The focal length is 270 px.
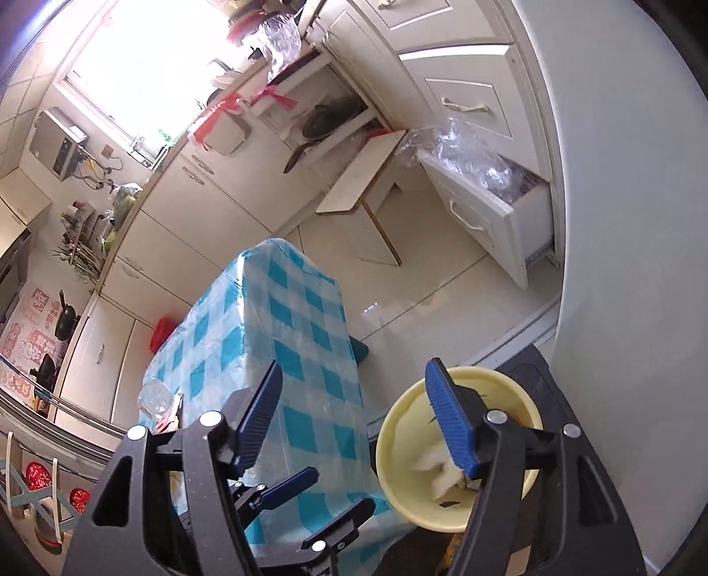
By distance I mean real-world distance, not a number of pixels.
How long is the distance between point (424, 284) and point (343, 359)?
332 millimetres

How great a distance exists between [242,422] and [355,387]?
1.534 ft

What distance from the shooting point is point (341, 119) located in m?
0.867

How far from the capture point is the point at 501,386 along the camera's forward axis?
0.291 meters

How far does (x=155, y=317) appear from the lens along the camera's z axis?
1473 millimetres

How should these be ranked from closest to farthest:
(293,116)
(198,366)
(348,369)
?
1. (198,366)
2. (348,369)
3. (293,116)

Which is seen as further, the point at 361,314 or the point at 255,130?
the point at 255,130

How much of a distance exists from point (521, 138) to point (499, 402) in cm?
38.1

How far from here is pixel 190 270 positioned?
1.355 meters

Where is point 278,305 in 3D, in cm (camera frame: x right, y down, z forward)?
(-13.4, 1.5, 47.3)

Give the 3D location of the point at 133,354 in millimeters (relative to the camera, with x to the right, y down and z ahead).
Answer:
(-1378, 356, 1268)

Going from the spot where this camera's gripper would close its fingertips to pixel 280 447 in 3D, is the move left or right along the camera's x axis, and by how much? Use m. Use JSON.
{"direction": "left", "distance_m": 0.080}

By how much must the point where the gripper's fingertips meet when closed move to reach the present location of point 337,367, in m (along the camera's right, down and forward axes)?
(-0.032, 0.098, 0.385)

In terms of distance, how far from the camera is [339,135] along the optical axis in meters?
0.871

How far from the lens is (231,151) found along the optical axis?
0.931 m

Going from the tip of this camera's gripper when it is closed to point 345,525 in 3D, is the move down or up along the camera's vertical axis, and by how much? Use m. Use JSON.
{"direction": "down", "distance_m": 0.104}

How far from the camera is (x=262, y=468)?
21.7cm

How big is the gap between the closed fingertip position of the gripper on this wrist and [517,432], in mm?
81

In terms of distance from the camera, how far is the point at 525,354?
48.4cm

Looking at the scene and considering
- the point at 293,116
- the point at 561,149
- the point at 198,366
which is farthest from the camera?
the point at 293,116

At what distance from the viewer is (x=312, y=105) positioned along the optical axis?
90.7 centimetres

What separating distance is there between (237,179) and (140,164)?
0.956 metres

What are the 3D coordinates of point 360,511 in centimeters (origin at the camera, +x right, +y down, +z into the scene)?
(0.5, 13.9, 13.7)

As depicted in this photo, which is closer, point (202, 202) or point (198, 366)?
point (198, 366)

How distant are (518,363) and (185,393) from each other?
64.2 centimetres

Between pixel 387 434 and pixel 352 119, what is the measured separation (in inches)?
38.51

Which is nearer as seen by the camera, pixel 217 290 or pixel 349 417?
pixel 349 417
